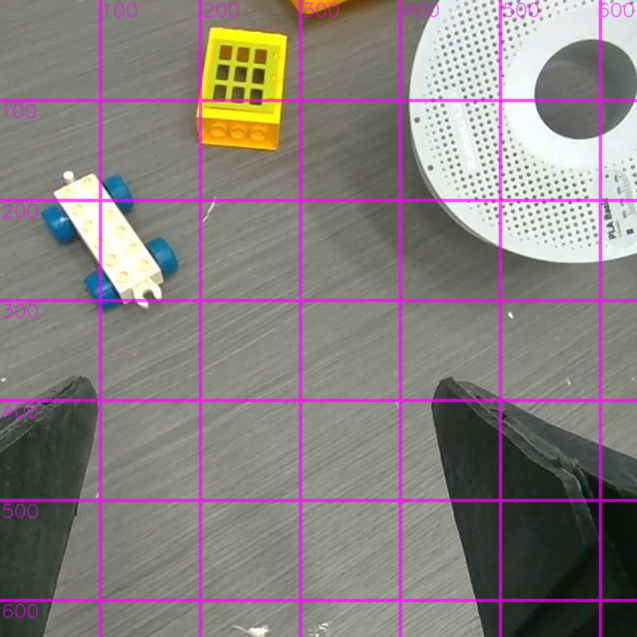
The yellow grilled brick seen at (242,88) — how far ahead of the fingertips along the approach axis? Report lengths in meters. 0.348 m
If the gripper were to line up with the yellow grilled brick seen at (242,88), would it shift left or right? Left
